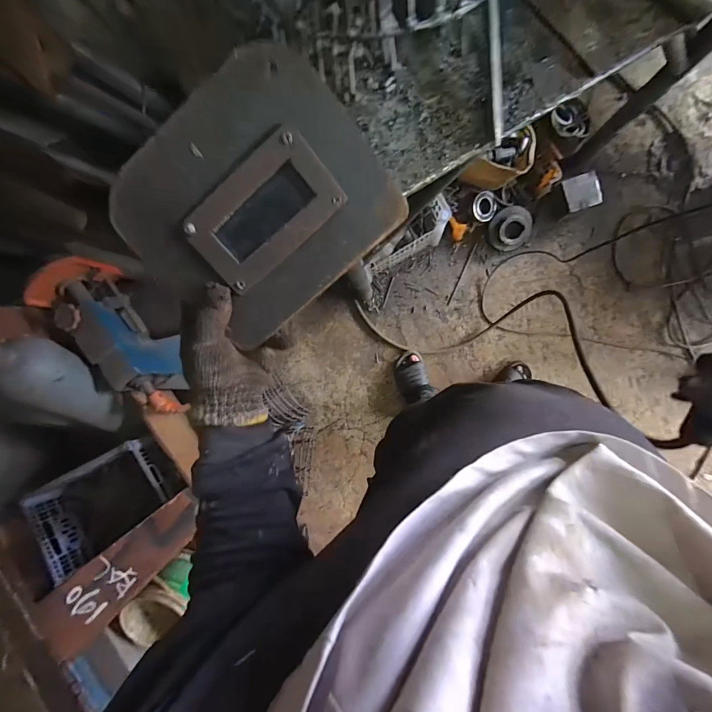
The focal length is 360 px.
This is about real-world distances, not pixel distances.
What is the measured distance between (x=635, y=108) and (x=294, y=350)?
1150 mm

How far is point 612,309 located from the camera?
1183mm

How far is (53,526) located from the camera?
117.1 cm

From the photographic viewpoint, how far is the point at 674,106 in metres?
1.128

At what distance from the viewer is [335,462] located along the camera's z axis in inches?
51.18

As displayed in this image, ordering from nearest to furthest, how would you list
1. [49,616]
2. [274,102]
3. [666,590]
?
[666,590], [274,102], [49,616]

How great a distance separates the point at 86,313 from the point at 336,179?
3.083 ft

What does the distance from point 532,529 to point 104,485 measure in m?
1.430

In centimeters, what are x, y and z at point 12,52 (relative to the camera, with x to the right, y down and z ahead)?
(-70.4, -62.2, 73.6)

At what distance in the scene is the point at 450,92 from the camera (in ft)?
1.202

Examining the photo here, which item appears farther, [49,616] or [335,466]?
[335,466]

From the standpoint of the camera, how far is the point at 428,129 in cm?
36.9

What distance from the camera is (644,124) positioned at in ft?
3.656

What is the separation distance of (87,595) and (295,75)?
0.951 m

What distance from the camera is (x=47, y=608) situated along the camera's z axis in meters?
0.645

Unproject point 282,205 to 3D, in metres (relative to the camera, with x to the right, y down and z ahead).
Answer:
(-0.064, -0.133, 0.316)

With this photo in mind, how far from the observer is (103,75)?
89.3cm

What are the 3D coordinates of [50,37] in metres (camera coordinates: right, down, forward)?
(-0.663, -0.692, 0.781)

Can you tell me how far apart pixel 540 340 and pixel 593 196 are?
0.458 m

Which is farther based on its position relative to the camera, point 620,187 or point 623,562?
point 620,187

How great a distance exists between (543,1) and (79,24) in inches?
39.80

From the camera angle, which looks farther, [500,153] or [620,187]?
[620,187]

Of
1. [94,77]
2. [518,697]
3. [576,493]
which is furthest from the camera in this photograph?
[94,77]
